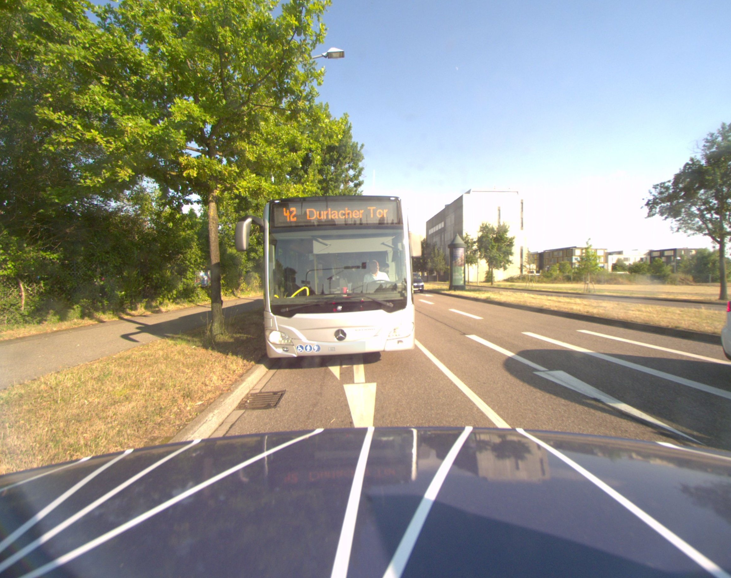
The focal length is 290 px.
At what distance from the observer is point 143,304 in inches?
444

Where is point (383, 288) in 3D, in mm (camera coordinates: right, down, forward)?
(367, -16, 5672)

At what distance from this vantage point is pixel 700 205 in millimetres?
19609

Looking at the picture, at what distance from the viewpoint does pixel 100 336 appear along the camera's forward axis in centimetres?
772

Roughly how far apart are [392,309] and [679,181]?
79.2ft

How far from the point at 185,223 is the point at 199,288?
8739 mm

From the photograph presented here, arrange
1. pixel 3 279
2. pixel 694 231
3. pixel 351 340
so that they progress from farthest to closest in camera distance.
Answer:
1. pixel 694 231
2. pixel 3 279
3. pixel 351 340

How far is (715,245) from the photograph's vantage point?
59.6ft

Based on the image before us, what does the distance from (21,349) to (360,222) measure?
7.78 meters

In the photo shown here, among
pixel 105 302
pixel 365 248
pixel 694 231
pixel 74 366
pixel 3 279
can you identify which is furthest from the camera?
pixel 694 231

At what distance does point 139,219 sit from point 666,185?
32.0m

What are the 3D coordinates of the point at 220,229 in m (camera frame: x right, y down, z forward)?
(-15.46, -6.38, 31.24)

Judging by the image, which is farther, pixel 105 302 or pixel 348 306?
pixel 105 302

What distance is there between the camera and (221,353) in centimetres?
600

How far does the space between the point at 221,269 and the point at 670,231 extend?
102ft

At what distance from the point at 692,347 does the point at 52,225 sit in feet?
51.5

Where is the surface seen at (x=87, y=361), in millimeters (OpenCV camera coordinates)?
(-5215, 1360, 5600)

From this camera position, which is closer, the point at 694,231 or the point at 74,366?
the point at 74,366

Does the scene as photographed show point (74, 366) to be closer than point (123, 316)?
Yes

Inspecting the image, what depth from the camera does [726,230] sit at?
65.0 ft

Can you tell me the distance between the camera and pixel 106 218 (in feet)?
27.3

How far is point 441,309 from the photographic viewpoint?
14415 mm

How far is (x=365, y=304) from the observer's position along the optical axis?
4.64 metres
